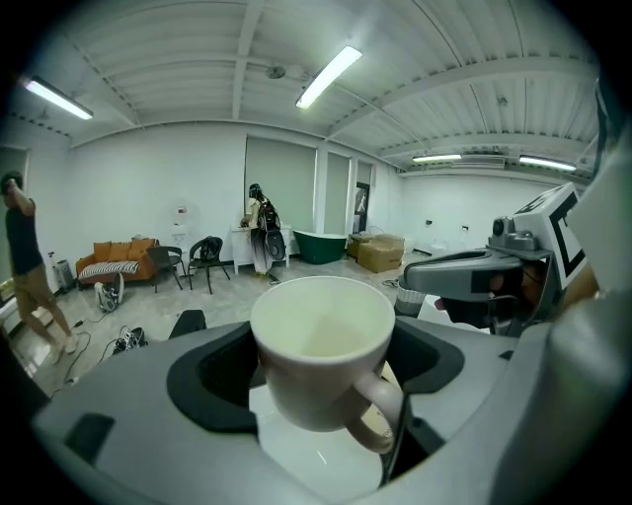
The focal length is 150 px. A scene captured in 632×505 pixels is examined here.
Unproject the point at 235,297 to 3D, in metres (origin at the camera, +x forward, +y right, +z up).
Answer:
(1.702, -1.063, -0.619)

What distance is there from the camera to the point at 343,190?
3.59 metres

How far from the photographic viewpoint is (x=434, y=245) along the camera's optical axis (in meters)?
3.45

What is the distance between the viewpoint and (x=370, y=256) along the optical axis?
9.130ft

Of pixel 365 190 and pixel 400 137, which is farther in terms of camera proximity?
pixel 365 190

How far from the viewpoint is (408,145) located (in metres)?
2.72

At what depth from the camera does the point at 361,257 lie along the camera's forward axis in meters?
3.00

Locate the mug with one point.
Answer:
[324,361]

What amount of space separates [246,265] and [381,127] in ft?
12.35

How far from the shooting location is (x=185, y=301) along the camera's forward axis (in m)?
1.43

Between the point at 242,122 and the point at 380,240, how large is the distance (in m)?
3.55

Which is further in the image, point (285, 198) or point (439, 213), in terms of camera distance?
point (439, 213)

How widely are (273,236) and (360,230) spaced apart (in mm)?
3035

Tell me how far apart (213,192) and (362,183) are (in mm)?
3627

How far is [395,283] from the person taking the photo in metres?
2.30

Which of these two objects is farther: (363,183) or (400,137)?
(363,183)

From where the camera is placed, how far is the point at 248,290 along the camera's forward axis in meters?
1.88

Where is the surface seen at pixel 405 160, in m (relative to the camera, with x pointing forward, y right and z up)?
(3.671, 2.557, 2.639)
